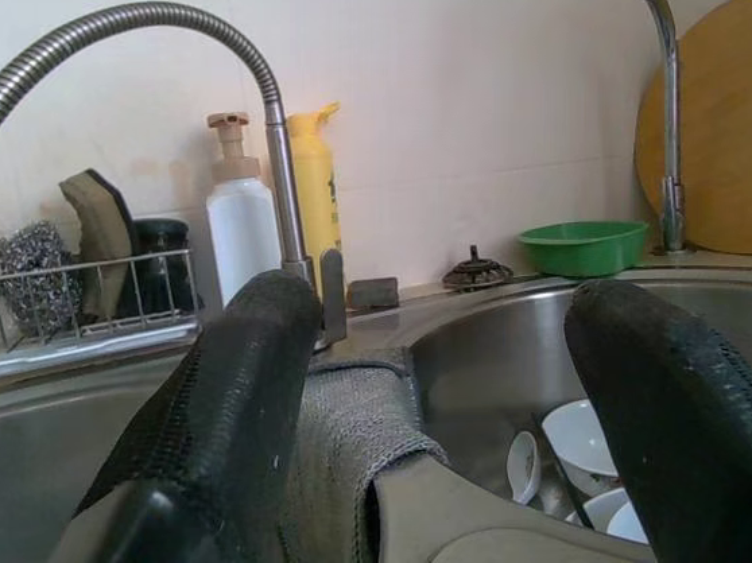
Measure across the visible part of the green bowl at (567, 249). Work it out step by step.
True size ≈ 12.3 cm
Opposite edges: (526, 249), (643, 249)
Size in the image = 643 - 526 = 117 px
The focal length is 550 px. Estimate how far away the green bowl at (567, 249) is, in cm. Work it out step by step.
Distance from the camera = focal length * true size / size in the image = 550 * 12.3 / 117 = 57.8 cm
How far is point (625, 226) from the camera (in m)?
0.633
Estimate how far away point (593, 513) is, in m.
0.412
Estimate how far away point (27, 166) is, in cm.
45.1
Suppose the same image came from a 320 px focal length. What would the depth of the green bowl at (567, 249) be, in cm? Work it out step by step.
Distance from the camera = focal length * true size / size in the image = 320 * 12.3 / 117 = 33.6 cm
